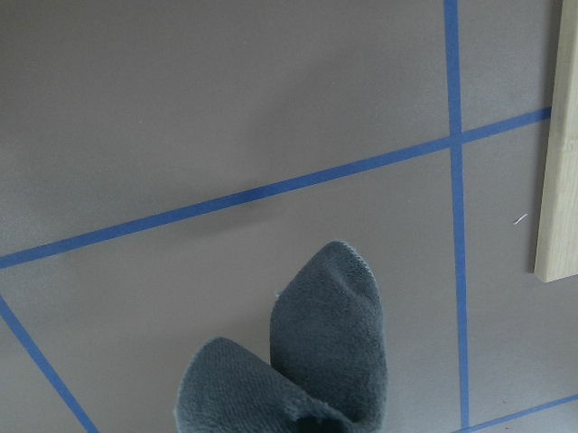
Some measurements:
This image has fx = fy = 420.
Prompt: Can you tell how much farther the camera is from pixel [548, 402] than from pixel [227, 195]?
Response: Approximately 19.6 cm.

Prompt: ok so pixel [462, 356] and pixel [149, 196], which one is further away from the camera in this shot
Response: I'd go with pixel [462, 356].

Prompt: What's the depth of pixel [120, 376] in this frame?
Response: The depth is 39.9 cm.

Prompt: Determine the distance from pixel [149, 196] to pixel [227, 195].
Response: Straight line: 5.9 cm.

